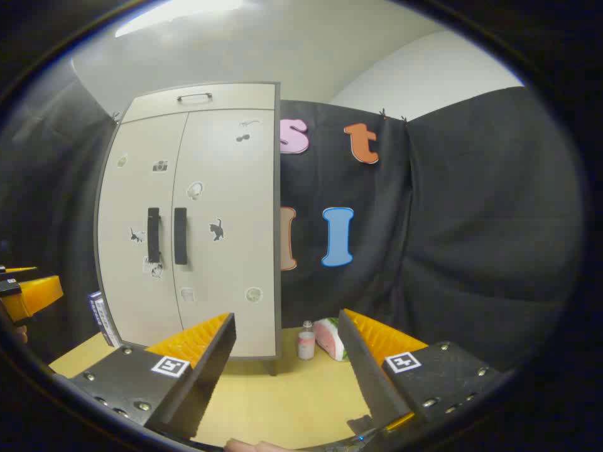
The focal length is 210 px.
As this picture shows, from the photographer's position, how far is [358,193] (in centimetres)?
101.9

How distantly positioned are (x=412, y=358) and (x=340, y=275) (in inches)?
40.71

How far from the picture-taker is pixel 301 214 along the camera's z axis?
1.00 meters

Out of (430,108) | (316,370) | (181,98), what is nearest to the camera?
(181,98)

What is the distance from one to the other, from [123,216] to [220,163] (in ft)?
1.13

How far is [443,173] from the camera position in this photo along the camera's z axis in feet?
2.65

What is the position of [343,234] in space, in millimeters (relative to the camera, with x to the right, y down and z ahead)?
(221, 49, 1029)

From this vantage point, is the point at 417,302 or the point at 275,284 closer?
the point at 275,284

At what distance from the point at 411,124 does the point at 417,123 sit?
5.3 centimetres

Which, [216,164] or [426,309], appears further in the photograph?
[426,309]

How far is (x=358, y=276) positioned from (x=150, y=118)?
49.48 inches

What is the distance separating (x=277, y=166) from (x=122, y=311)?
0.71 metres

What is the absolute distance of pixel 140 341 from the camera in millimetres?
405

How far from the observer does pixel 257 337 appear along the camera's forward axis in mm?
524

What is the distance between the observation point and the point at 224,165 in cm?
49.2

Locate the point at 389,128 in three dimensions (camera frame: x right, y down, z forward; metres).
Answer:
(0.541, -0.666, 1.004)

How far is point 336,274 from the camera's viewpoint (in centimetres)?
105.9

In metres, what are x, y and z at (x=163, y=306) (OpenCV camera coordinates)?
(-0.410, 0.276, 0.456)

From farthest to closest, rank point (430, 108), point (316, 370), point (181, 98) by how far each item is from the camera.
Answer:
point (430, 108) → point (316, 370) → point (181, 98)

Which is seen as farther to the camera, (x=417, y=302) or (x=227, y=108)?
(x=417, y=302)

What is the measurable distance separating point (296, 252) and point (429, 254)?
0.69m

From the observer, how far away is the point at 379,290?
1.10 meters

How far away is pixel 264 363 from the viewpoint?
646mm
